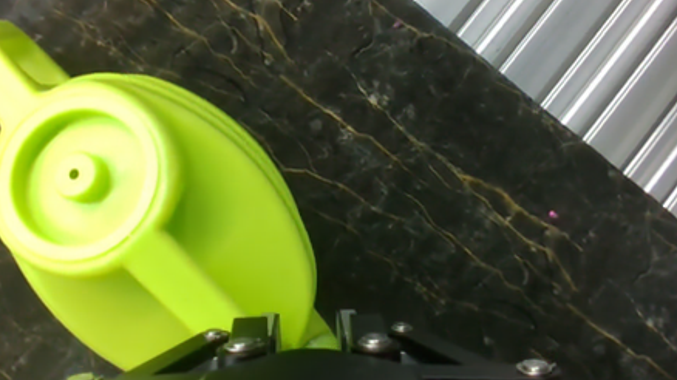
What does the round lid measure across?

~0.078 m

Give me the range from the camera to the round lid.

~0.287 m

